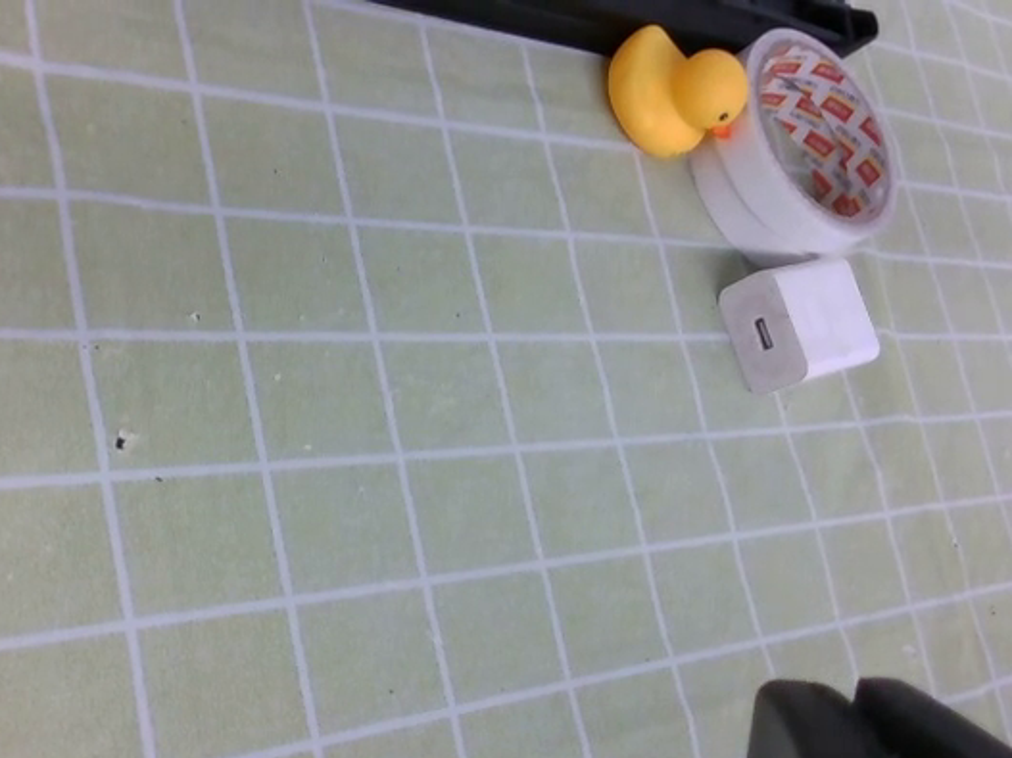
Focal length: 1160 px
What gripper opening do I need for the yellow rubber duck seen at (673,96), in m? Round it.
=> ~0.05m
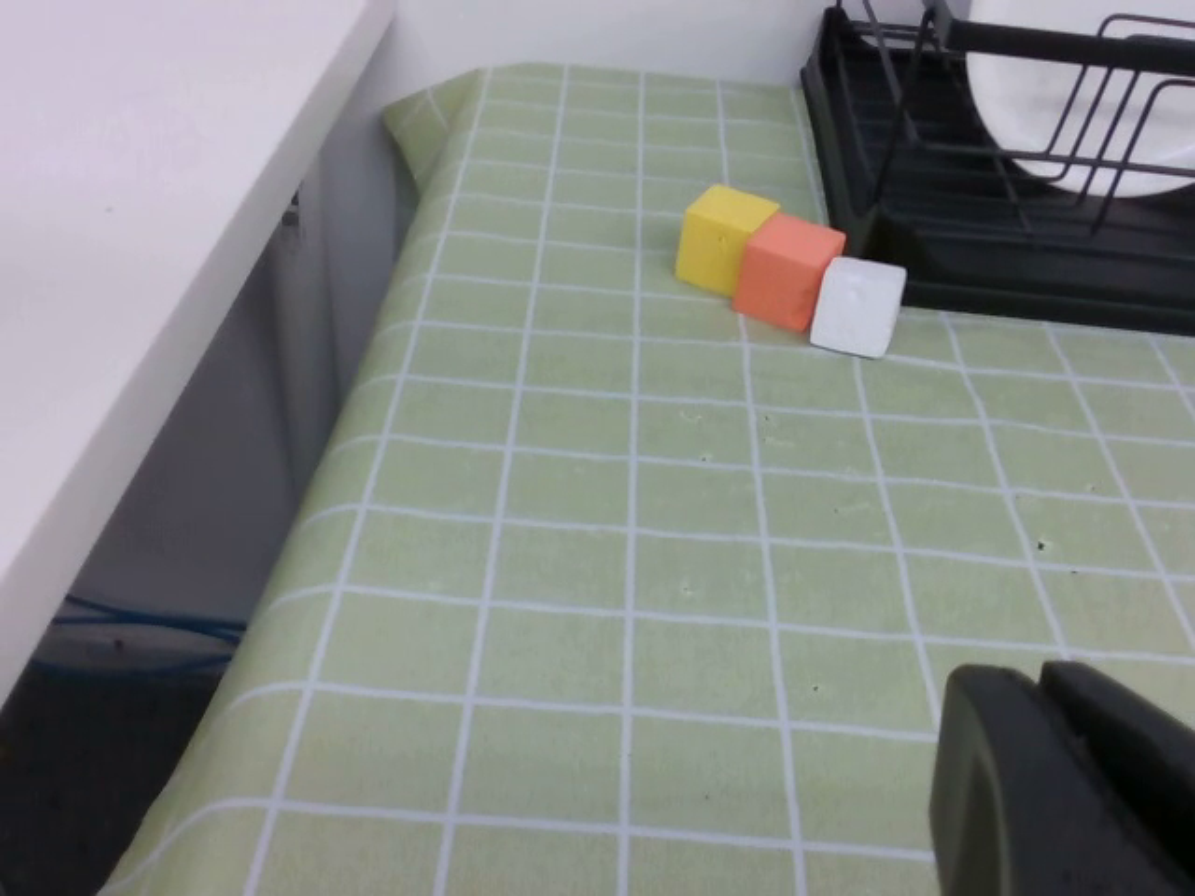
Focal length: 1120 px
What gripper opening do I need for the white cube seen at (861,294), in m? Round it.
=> ~0.03m
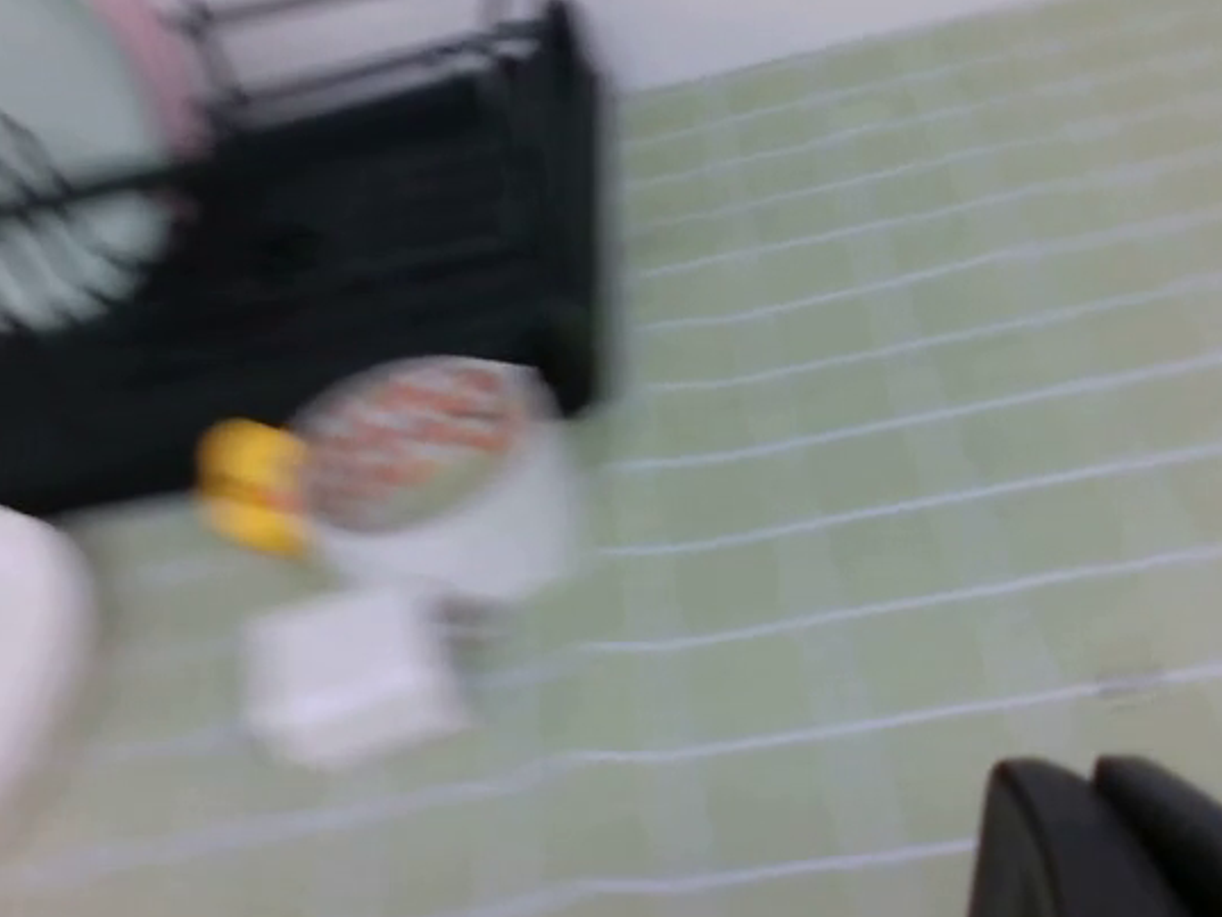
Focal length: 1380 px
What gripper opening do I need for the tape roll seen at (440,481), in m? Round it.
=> ~0.09m
